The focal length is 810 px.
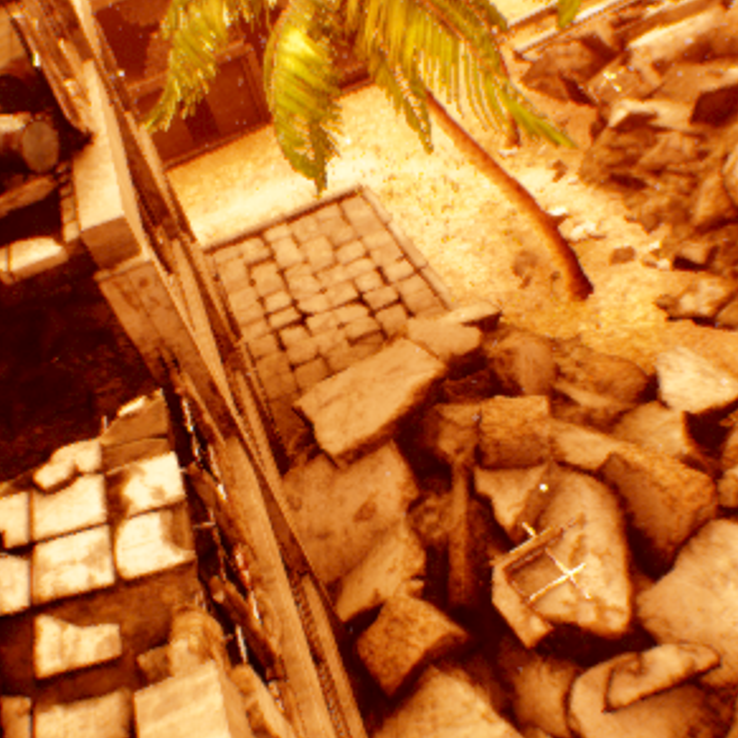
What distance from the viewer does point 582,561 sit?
41.5 ft

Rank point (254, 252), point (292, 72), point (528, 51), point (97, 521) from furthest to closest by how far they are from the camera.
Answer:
1. point (528, 51)
2. point (254, 252)
3. point (292, 72)
4. point (97, 521)

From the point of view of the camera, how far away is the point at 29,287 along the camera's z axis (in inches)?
311

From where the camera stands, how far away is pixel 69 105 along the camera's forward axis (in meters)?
8.59

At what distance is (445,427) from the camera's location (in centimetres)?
1514

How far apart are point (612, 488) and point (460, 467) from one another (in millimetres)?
2570

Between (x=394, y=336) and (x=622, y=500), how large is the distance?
23.5 ft

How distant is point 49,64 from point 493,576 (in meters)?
9.24

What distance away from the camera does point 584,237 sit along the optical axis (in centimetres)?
2077

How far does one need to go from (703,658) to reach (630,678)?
1297mm

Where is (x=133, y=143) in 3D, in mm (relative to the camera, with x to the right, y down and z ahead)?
(-3568, -3351, 12210)

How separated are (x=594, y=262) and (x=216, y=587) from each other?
16.3m

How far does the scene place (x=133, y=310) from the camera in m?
8.18

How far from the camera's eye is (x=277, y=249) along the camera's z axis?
2438cm

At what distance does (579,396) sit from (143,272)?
10.7m

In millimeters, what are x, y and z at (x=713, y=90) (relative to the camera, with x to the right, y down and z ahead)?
(8737, -7043, 21676)

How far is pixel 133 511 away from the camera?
18.8 ft

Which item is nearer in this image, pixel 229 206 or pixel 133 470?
pixel 133 470

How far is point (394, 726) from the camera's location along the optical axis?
1148 cm

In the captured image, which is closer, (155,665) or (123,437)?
(155,665)

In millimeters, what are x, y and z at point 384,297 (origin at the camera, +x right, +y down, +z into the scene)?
(342, -1795, 21438)

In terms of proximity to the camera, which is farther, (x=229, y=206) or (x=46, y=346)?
(x=229, y=206)

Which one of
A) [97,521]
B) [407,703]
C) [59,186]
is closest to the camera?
[97,521]
